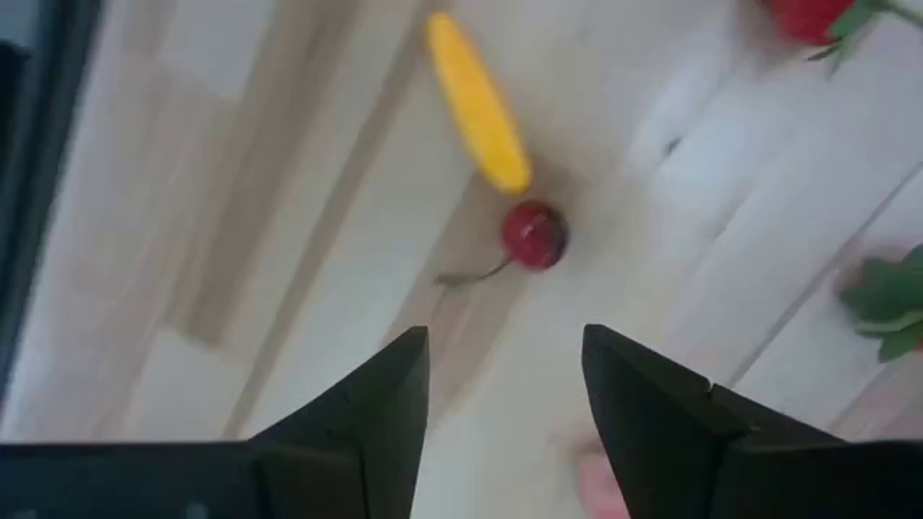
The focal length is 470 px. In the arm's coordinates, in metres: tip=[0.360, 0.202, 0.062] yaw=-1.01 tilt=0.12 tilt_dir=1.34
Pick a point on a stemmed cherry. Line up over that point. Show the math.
Stemmed cherry: pixel (534, 235)
Where the gripper would land: (507, 260)
Gap right in the image ≈ 0.009 m
Gap up in the image ≈ 0.014 m
Image right, in the arm's axes = (cos(yaw), sin(yaw)) = (cos(-1.01), sin(-1.01)) = (0.532, -0.847)
Image up, in the arm's axes = (-sin(yaw), cos(yaw)) = (0.847, 0.532)
Move = gap right × image right + gap up × image up = 0.009 × (0.532, -0.847) + 0.014 × (0.847, 0.532) = (0.017, 0.000) m
Target = tip + move = (0.360, 0.202) + (0.017, 0.000) = (0.377, 0.202) m
Distance to move = √(0.017² + 0.000²) = 0.017 m
Lined up already (within 0.02 m)? 0.017 < 0.02, so yes
